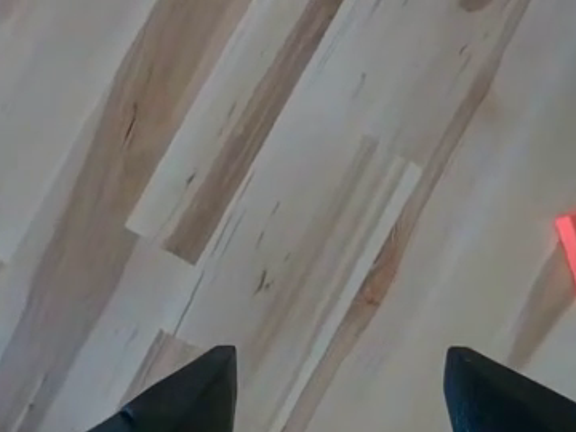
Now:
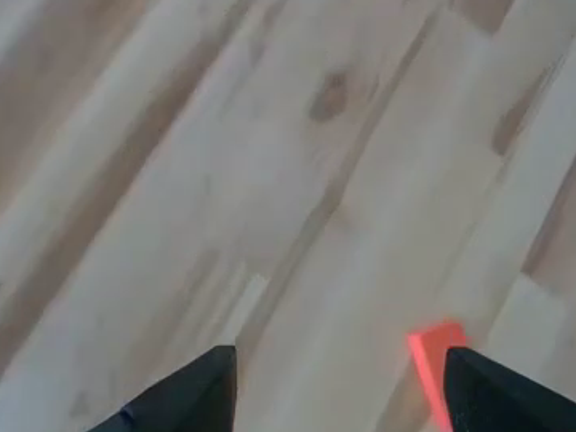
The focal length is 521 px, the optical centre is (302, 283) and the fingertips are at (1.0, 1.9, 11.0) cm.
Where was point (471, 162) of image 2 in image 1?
out of view
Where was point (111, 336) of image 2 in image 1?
[285, 224]
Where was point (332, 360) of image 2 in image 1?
[483, 243]
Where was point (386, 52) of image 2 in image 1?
out of view
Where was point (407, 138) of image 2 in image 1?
[556, 20]
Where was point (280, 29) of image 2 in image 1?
out of view
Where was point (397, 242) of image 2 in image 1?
[546, 127]
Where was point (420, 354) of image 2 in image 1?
[569, 236]
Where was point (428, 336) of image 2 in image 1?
out of view
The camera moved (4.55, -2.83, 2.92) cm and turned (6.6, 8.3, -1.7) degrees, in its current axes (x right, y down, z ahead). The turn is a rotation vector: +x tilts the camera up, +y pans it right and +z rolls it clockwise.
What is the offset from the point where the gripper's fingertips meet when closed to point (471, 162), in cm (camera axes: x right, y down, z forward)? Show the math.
Match in image 1: out of view, so can't triangulate
Depth ≈ 32.1 cm
Right of the camera = (x - centre x) * depth / focal length = (471 - 302) * 32.1 / 521 = 10.4 cm
Down from the camera = (y - centre y) * depth / focal length = (162 - 283) * 32.1 / 521 = -7.5 cm
From the fingertips = (right, down, depth) - fingertips = (10.4, -7.5, 32.1) - (1.0, 1.9, 11.0) = (9.4, -9.4, 21.1) cm
Is that point where the fingertips would close? no
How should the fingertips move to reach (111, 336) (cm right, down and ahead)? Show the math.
Match in image 1: (285, 224)
Lens distortion: small
Without the rotation = (285, 224) rotated by (-6.6, -8.3, 1.7) degrees = (210, 282)
Shift in x = 210 - 111 = 99 px
Pixels from centre = 210 - 302 = -92 px
Depth = (focal length * move right - pixels from centre * move ahead) / shift = (521 * 4.55 - (-92) * 2.92) / 99 = (2370.55 - (-268.64)) / 99 = 2639.19 / 99 = 26.7 cm
Right of the camera = (x - centre x) * depth / focal length = (111 - 302) * 26.7 / 521 = -9.8 cm
Down from the camera = (y - centre y) * depth / focal length = (336 - 283) * 26.7 / 521 = 2.7 cm
From the fingertips = (right, down, depth) - fingertips = (-9.8, 2.7, 26.7) - (1.0, 1.9, 11.0) = (-10.8, 0.8, 15.7) cm
Is that point where the fingertips would close? no
